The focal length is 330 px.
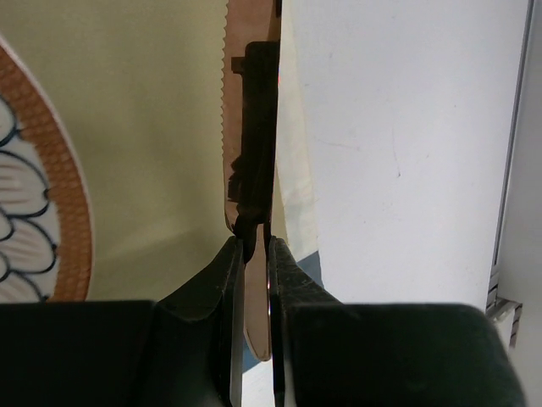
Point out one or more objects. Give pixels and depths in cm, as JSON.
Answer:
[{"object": "knife", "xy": [254, 21], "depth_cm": 10.0}, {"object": "plate", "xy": [34, 212], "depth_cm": 11.6}]

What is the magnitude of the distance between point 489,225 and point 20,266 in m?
0.42

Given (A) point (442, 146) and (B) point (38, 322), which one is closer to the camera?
(B) point (38, 322)

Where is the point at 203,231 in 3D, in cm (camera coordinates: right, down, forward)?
(-3.6, 1.2, 17.4)

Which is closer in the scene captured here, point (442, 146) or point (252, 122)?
point (252, 122)

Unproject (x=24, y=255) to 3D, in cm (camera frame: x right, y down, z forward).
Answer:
(-9.3, 1.8, 12.2)

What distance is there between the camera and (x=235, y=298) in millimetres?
81

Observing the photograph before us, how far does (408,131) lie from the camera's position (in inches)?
9.70

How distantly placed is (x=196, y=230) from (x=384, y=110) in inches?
5.90

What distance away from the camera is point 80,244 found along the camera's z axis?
11.4cm

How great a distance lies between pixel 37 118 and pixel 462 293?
0.43 m

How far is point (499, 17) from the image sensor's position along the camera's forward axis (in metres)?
0.27

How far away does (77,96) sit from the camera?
4.97 inches

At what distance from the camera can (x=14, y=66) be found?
91 millimetres

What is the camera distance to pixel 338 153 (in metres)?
0.21

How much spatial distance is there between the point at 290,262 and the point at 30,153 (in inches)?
3.60

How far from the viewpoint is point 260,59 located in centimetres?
10.5
